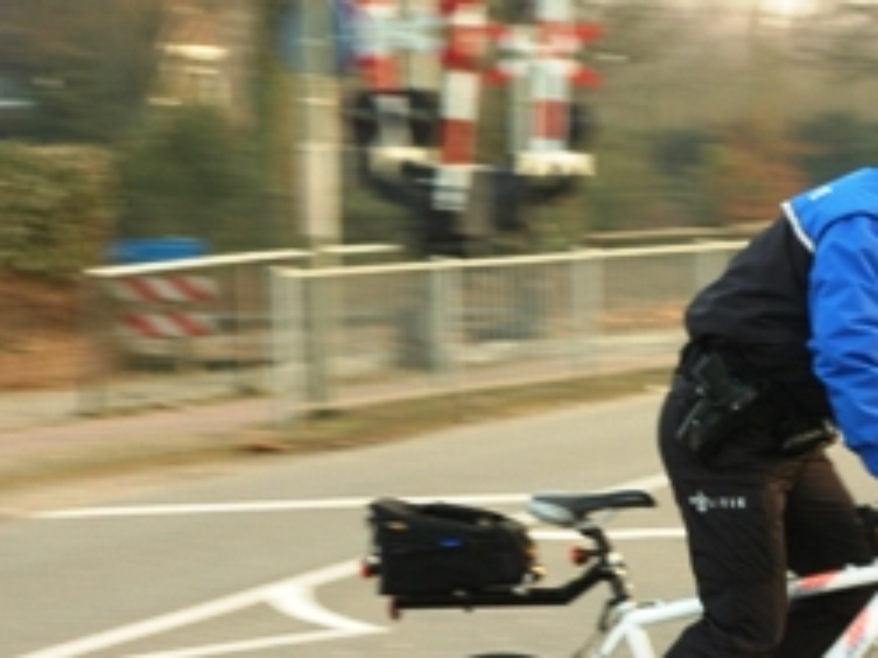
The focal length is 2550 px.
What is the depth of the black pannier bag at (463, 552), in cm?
546.9
